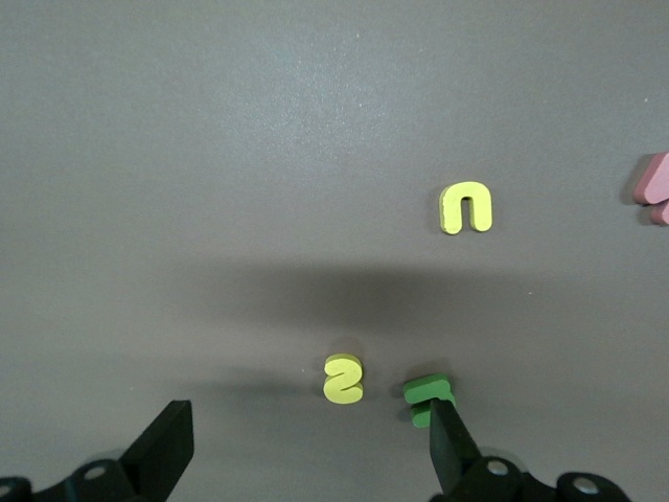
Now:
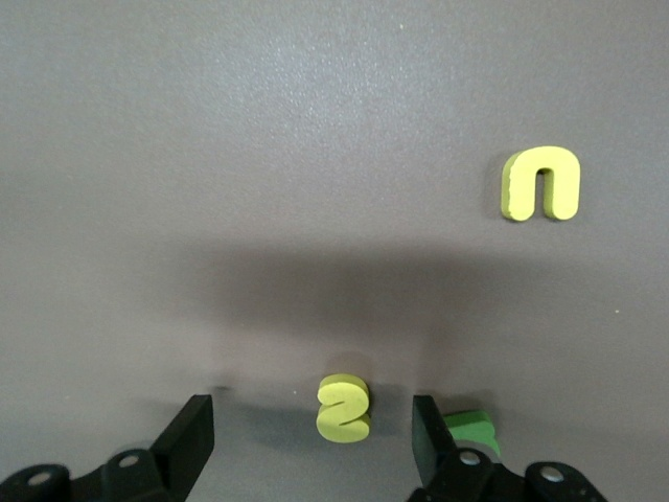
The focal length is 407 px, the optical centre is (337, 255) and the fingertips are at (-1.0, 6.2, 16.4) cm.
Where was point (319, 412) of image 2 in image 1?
[325, 381]
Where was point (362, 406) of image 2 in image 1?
[357, 375]
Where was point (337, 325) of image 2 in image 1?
[334, 318]
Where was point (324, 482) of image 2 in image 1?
[331, 436]
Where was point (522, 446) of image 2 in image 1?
[472, 397]
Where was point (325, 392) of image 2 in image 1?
[330, 366]
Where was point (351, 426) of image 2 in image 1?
[349, 391]
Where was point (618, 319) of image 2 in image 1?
[532, 299]
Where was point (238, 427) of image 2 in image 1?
[260, 400]
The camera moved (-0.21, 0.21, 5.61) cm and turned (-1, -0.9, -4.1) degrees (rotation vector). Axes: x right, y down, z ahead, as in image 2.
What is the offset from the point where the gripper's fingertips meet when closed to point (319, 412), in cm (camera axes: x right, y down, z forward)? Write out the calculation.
Same point in image 1: (325, 381)
Lens distortion: small
Corrected for the turn = (325, 381) rotated by (1, 0.9, 4.1) degrees = (323, 372)
Disparity in y = 372 - 412 = -40 px
Pixels from centre = 372 - 255 = 117 px
Depth = (focal length × move down - pixels from centre × move ahead) / disparity = (407 × 0.21 - 117 × 5.61) / (-40) = (85.47 - 656.37) / (-40) = -570.9 / (-40) = 14.3 cm
Right of the camera = (x - centre x) × depth / focal length = (319 - 337) × 14.3 / 407 = -0.6 cm
Down from the camera = (y - centre y) × depth / focal length = (412 - 255) × 14.3 / 407 = 5.5 cm
From the fingertips = (right, down, depth) - fingertips = (-0.6, 5.5, 14.3) - (-1.0, 6.2, 16.4) = (0.4, -0.7, -2.1) cm
Is that point where the fingertips would close? yes
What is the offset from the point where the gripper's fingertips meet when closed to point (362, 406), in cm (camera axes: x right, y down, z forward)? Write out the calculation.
Same point in image 1: (357, 375)
Lens distortion: small
Corrected for the turn = (357, 375) rotated by (1, 0.9, 4.1) degrees = (355, 369)
Disparity in y = 369 - 406 = -37 px
Pixels from centre = 369 - 255 = 114 px
Depth = (focal length × move down - pixels from centre × move ahead) / disparity = (407 × 0.21 - 114 × 5.61) / (-37) = (85.47 - 639.54) / (-37) = -554.07 / (-37) = 15.0 cm
Right of the camera = (x - centre x) × depth / focal length = (362 - 337) × 15.0 / 407 = 0.9 cm
Down from the camera = (y - centre y) × depth / focal length = (406 - 255) × 15.0 / 407 = 5.6 cm
From the fingertips = (right, down, depth) - fingertips = (0.9, 5.6, 15.0) - (-1.0, 6.2, 16.4) = (1.9, -0.6, -1.4) cm
Is that point where the fingertips would close? yes
